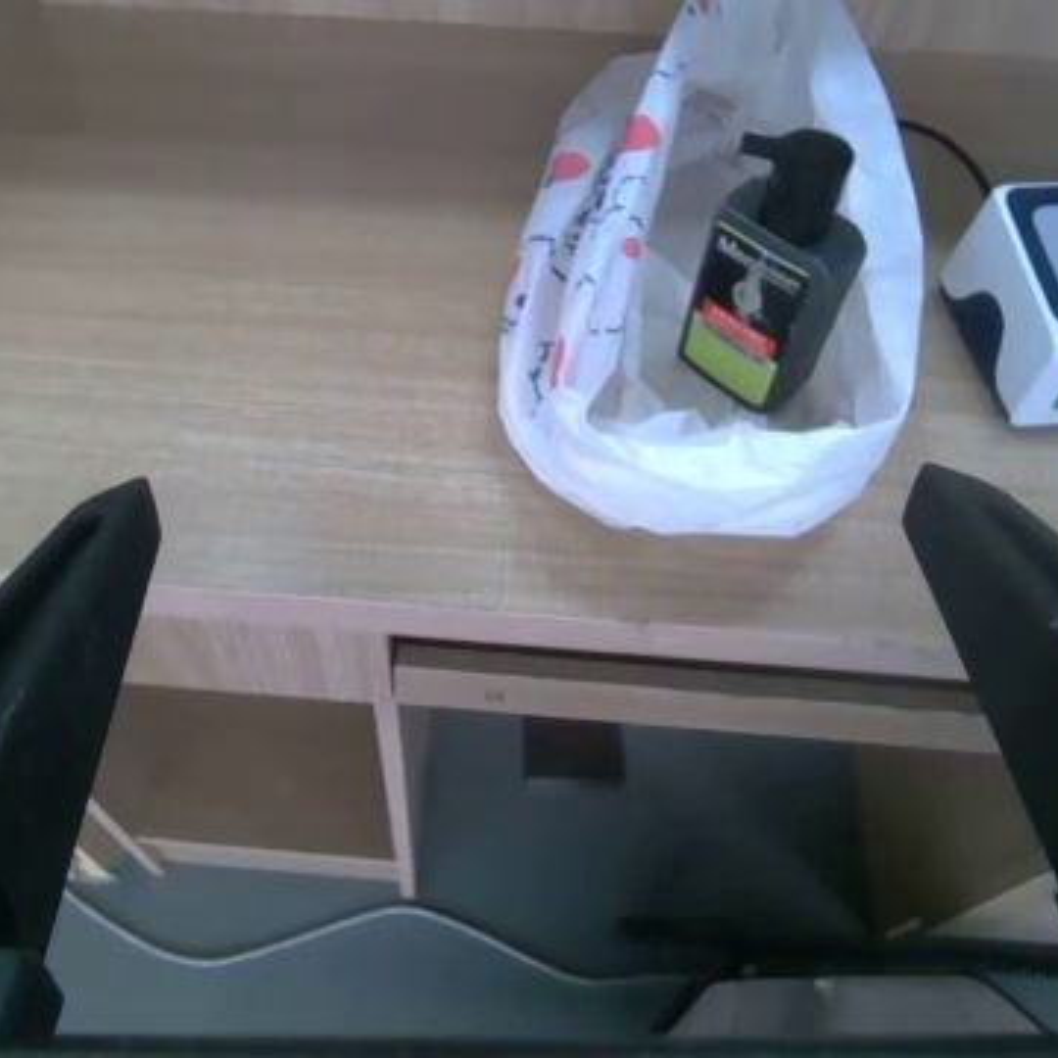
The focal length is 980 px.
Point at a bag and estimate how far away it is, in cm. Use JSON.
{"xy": [645, 445], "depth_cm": 37.7}
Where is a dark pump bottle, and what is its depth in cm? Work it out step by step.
Pixel: (786, 251)
Edges: (732, 395), (827, 133)
Apparent size = sqrt((827 - 732)^2 + (395 - 133)^2) = 279 px
True size ≈ 12.6 cm
Depth = focal length * true size / apparent size = 980 * 12.6 / 279 = 44.3 cm
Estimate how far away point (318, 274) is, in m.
0.521
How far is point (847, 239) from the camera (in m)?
0.407
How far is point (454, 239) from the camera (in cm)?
54.1
